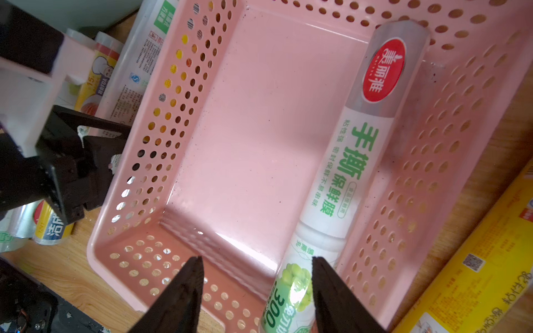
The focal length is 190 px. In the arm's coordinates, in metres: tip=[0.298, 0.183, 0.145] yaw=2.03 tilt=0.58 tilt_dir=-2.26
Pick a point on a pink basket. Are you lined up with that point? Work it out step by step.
Pink basket: pixel (258, 66)
Going straight down, the gripper lands at: (290, 216)
Gap right in the image ≈ -0.040 m
Gap up in the image ≈ 0.172 m
Image right, in the arm's axes = (cos(yaw), sin(yaw)) = (cos(2.03), sin(2.03)) = (-0.443, 0.896)
Image up, in the arm's axes = (-sin(yaw), cos(yaw)) = (-0.896, -0.443)
Move = gap right * image right + gap up * image up = -0.040 * (-0.443, 0.896) + 0.172 * (-0.896, -0.443) = (-0.136, -0.112) m
New position = tip + move = (0.298, 0.183) + (-0.136, -0.112) = (0.162, 0.071) m
Length of the move = sqrt((-0.136)^2 + (-0.112)^2) = 0.176 m
Lined up (within 0.02 m)? 0.176 >= 0.02, so no
